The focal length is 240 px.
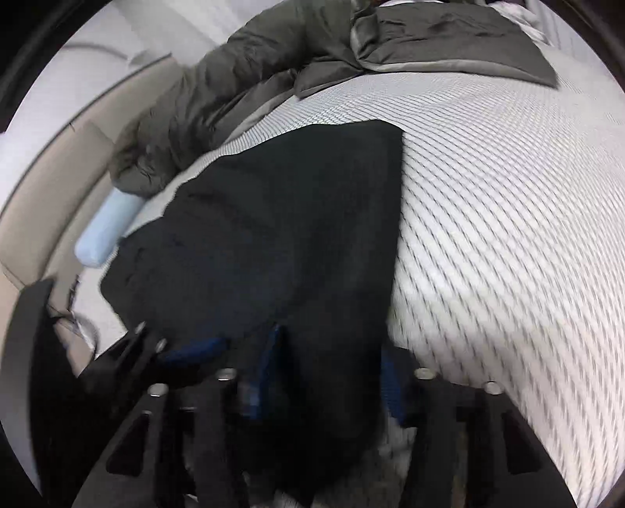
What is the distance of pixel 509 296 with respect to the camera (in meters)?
0.090

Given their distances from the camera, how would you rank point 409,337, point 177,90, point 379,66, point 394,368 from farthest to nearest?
point 177,90
point 379,66
point 409,337
point 394,368

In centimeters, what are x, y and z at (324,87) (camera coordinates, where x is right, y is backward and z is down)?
(0.5, -46.1, -43.9)

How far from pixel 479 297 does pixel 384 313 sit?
48 mm

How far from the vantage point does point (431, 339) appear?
3.87 inches

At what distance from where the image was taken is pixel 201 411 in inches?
2.06

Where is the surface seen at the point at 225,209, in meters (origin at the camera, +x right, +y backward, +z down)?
(-0.082, -0.190, -0.051)

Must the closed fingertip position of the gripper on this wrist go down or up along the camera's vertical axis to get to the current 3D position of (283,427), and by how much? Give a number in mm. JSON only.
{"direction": "down", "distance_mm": 41}

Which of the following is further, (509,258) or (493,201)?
(493,201)

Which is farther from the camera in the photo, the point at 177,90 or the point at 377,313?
the point at 177,90

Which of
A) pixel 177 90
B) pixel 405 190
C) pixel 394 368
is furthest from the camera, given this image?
pixel 177 90

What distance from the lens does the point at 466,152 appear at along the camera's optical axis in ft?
0.511

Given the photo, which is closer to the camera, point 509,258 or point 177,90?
point 509,258

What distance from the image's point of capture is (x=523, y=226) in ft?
0.341

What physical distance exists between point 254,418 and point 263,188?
163 millimetres

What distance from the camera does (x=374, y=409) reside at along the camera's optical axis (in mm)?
91

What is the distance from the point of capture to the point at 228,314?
15.3 centimetres

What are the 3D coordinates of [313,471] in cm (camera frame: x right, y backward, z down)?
(-0.4, -8.3, 9.4)

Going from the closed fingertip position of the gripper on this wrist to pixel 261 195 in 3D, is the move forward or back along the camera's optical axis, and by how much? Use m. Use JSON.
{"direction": "forward", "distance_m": 0.047}

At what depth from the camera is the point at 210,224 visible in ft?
0.635

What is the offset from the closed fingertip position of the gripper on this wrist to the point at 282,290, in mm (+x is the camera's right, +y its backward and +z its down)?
(-24, -8, -25)

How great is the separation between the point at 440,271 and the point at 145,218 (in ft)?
2.494

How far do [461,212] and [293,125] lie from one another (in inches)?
14.98

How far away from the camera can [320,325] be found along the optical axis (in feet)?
0.384

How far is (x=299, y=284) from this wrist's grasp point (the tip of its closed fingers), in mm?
31

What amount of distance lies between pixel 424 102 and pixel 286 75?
515 millimetres

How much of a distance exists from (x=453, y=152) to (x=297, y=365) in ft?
0.637
